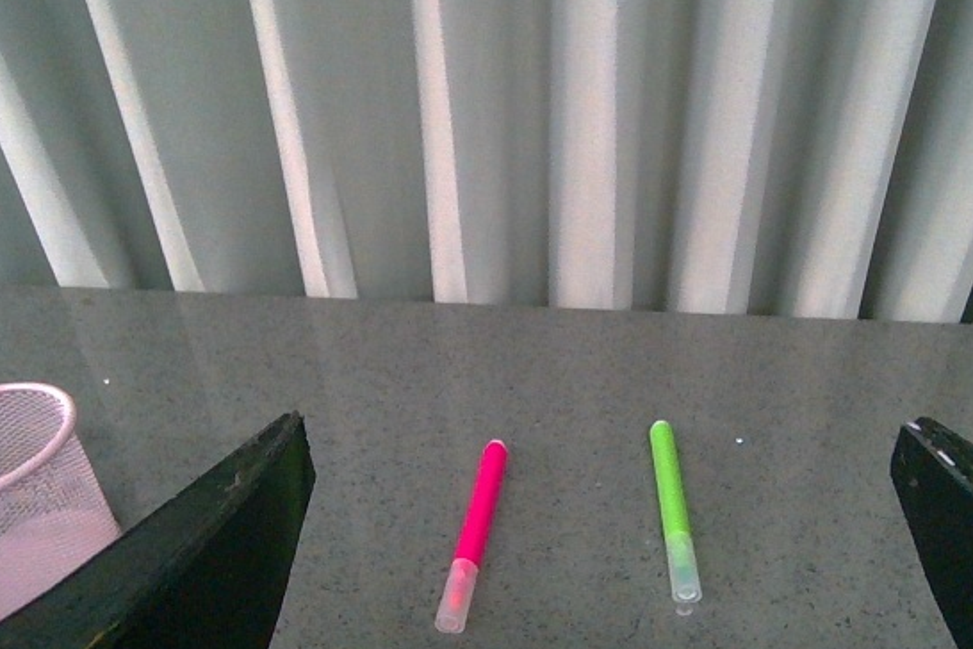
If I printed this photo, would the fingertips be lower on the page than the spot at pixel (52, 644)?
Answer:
no
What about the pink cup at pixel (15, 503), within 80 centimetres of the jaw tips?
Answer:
yes
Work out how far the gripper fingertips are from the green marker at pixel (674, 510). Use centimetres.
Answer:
35.0
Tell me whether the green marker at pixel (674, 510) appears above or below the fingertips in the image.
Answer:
below
